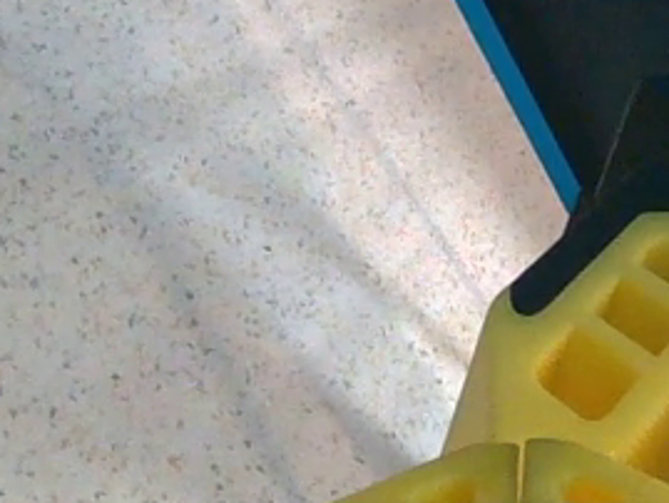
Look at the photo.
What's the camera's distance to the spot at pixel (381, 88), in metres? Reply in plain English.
The range from the camera to the spot at pixel (381, 88) is 0.528 metres.
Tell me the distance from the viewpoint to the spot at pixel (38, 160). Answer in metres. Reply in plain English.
In camera coordinates, the spot at pixel (38, 160) has a depth of 0.343 metres.
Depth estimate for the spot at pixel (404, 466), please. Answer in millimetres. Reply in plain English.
Looking through the camera, the spot at pixel (404, 466) is about 431 millimetres away.
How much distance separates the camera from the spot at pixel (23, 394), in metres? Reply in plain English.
The distance from the camera to the spot at pixel (23, 394) is 0.312 metres.
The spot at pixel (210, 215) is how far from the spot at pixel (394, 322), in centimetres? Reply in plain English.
Taking depth into account, the spot at pixel (394, 322) and the spot at pixel (210, 215) are 11.2 centimetres apart.
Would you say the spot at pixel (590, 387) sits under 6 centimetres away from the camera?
no
